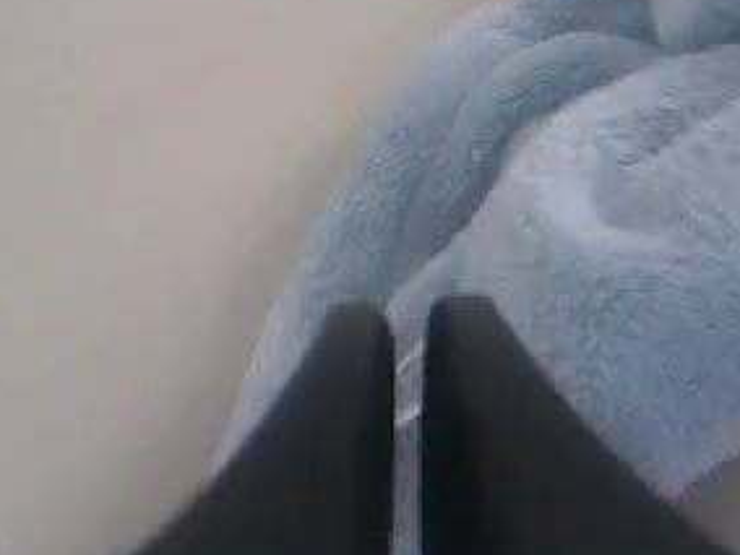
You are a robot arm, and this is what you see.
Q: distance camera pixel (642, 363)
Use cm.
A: Close to 22.9 cm.
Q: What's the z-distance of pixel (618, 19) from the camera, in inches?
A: The camera is 12.4 in from pixel (618, 19).
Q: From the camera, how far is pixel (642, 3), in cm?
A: 31.4 cm.
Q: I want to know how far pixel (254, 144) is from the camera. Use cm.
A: Around 32.1 cm.
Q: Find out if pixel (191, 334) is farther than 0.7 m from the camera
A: No
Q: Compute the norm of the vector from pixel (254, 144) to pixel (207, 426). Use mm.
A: Best guess: 73 mm.
